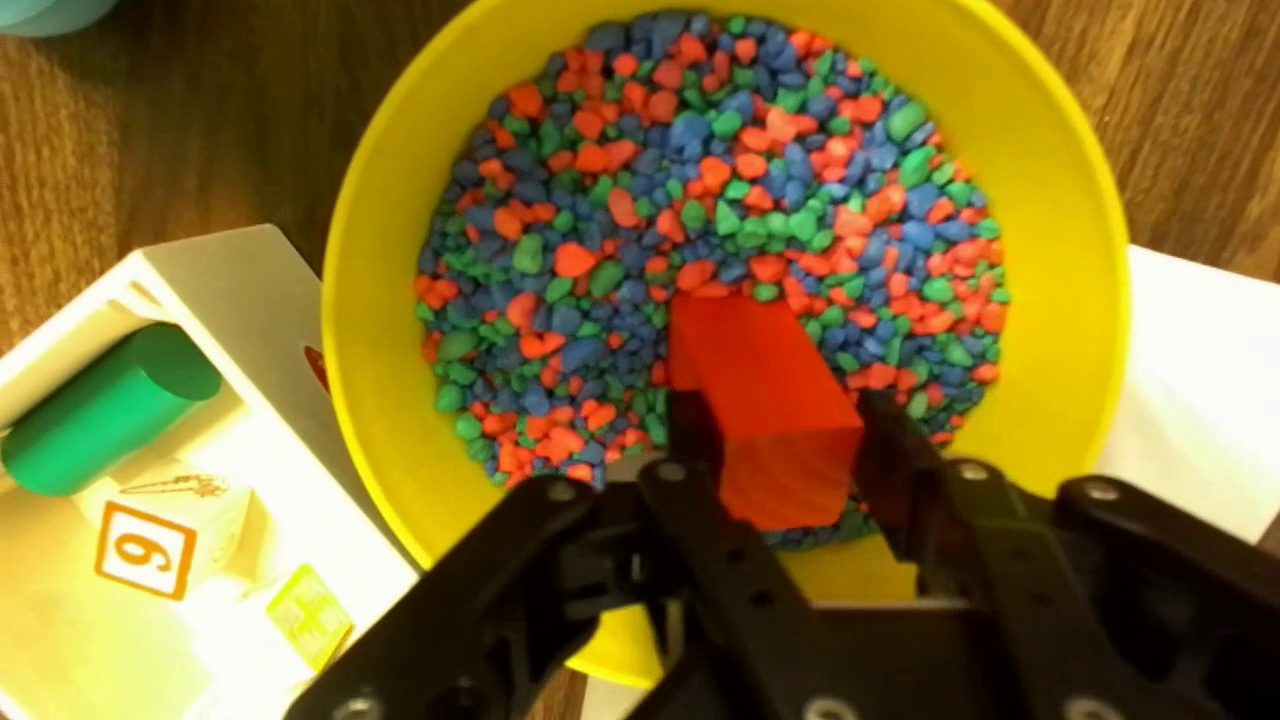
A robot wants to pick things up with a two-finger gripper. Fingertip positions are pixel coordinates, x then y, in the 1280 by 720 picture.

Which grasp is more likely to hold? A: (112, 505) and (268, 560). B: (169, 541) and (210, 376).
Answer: A

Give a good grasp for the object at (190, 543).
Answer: [[195, 601], [229, 441]]

